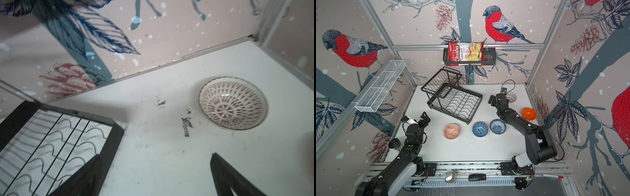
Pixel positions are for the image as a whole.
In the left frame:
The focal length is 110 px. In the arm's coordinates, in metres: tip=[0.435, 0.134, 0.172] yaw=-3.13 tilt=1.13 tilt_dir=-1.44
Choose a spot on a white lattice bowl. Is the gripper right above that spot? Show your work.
White lattice bowl: pixel (232, 103)
Spot straight below the gripper: (174, 174)
Gap right in the image ≈ 0.148 m
Gap up in the image ≈ 0.123 m
Image right, in the arm's axes = (cos(yaw), sin(yaw)) = (cos(-3.13), sin(-3.13)) = (-1.000, -0.012)
Image up, in the arm's axes = (-sin(yaw), cos(yaw)) = (0.012, -1.000)
Move = gap right * image right + gap up * image up = 0.148 * (-1.000, -0.012) + 0.123 * (0.012, -1.000) = (-0.147, -0.125) m
New position = tip + move = (0.435, 0.134) + (-0.147, -0.125) = (0.288, 0.009) m
Length of the move = sqrt((-0.147)^2 + (-0.125)^2) = 0.193 m
Lined up (within 0.02 m)? 0.193 >= 0.02, so no
